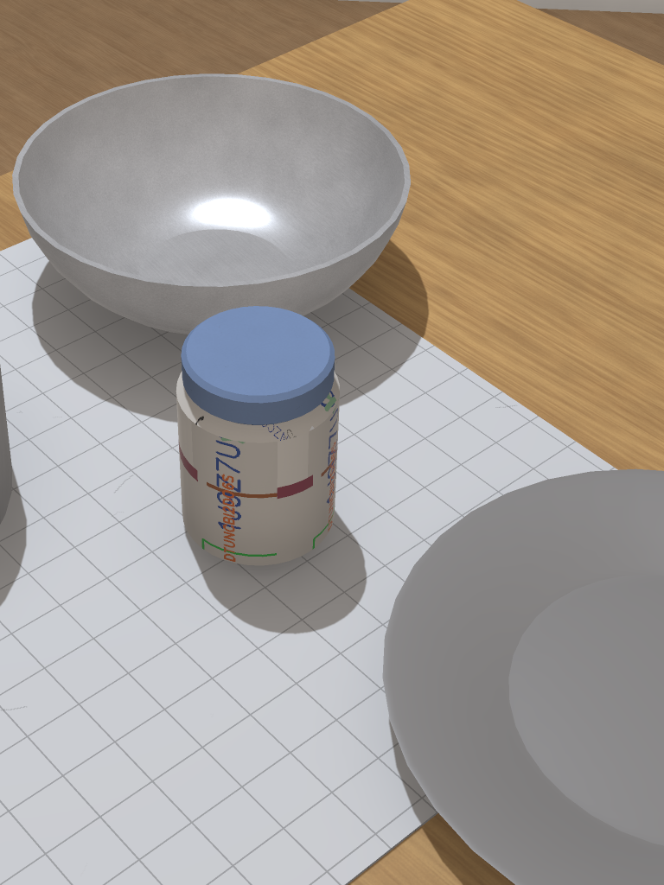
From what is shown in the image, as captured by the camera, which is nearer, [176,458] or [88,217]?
[176,458]

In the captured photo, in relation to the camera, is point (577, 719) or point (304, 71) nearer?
point (577, 719)

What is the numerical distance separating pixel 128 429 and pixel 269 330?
0.12m

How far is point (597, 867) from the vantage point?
51.7cm

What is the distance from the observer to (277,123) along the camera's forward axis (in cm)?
81.9

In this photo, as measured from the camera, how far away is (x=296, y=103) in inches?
31.95

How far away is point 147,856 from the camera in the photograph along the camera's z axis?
0.53 meters

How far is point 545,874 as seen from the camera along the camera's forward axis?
1.673ft

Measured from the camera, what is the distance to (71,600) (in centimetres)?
61.6

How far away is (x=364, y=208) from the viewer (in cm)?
78.4

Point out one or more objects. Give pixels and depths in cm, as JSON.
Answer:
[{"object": "jar", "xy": [258, 435], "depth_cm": 58.0}]

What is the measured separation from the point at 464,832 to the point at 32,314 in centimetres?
37.0

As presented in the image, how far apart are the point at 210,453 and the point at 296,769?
0.13 metres

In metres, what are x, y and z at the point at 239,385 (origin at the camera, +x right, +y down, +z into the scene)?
(-0.036, -0.022, 0.574)

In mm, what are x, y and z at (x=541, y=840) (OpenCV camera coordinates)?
(73, 139, 524)

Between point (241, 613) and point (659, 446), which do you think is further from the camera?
point (659, 446)

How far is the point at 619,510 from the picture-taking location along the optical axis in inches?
25.46

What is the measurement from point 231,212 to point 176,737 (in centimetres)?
34.8
